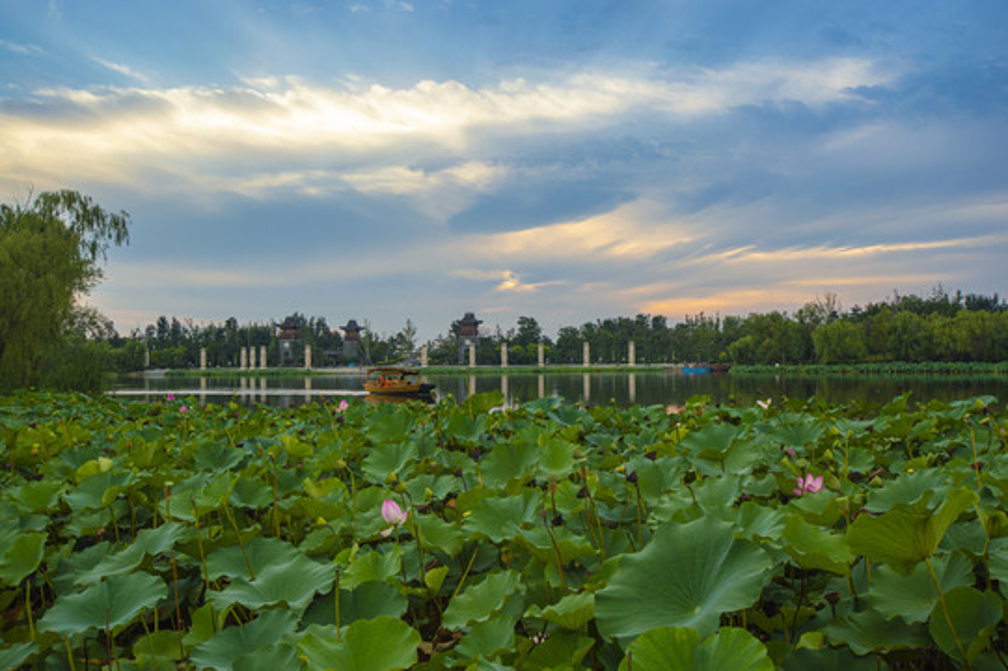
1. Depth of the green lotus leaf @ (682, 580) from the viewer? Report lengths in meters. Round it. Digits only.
1.9
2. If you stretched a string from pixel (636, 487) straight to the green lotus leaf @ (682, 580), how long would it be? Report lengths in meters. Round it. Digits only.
0.3
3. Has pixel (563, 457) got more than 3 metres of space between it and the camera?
no
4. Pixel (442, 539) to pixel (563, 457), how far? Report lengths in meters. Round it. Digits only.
0.4
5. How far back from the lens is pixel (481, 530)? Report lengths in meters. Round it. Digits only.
2.0
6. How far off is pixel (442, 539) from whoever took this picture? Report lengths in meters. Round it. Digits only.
2.0
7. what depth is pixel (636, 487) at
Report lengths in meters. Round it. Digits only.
2.1
